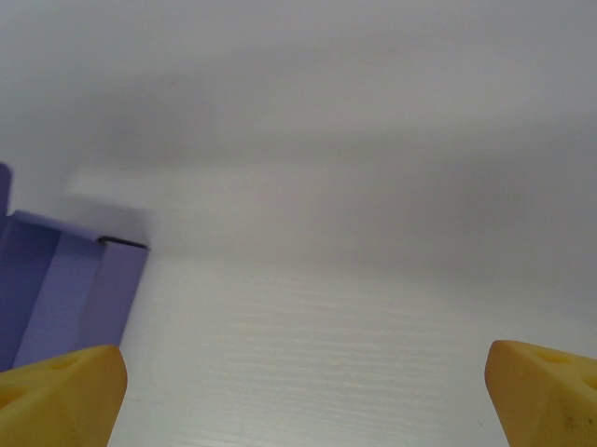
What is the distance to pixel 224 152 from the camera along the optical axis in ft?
0.891

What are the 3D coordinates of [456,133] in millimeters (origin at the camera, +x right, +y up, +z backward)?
(93, 54, -217)

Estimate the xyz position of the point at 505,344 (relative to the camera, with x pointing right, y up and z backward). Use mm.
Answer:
(49, -29, -87)

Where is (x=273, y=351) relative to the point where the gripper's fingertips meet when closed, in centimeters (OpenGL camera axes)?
(-1.7, -4.3, -12.8)

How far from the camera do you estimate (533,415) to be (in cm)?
7.7

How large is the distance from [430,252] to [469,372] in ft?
0.212

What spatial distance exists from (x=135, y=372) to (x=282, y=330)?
0.114 meters

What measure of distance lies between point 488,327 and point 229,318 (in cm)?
15.3

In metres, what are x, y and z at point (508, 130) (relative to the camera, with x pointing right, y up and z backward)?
(0.119, 0.053, -0.207)

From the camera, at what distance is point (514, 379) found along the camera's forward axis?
8.3 centimetres

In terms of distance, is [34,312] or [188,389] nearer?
[188,389]

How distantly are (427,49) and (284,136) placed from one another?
10.9cm

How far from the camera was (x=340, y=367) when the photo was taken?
8.14 inches

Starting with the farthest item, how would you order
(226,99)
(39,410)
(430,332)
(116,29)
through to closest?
(116,29) > (226,99) > (430,332) > (39,410)

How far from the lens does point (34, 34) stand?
0.397 meters

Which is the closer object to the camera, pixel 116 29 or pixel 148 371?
pixel 148 371

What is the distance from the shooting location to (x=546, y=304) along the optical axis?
18.1 cm

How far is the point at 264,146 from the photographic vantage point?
261mm

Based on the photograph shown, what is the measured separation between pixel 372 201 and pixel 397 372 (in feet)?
0.322

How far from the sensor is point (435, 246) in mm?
205

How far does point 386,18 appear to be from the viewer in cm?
25.2

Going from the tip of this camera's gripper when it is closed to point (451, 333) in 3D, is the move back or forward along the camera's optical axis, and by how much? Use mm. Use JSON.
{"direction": "forward", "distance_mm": 98}

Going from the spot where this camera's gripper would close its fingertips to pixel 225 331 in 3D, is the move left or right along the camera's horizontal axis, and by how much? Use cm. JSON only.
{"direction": "left", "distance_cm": 5.0}

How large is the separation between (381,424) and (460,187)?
0.138 m

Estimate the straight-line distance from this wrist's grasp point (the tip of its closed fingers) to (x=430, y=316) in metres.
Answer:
0.126

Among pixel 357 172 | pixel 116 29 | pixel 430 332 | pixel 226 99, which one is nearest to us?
pixel 430 332
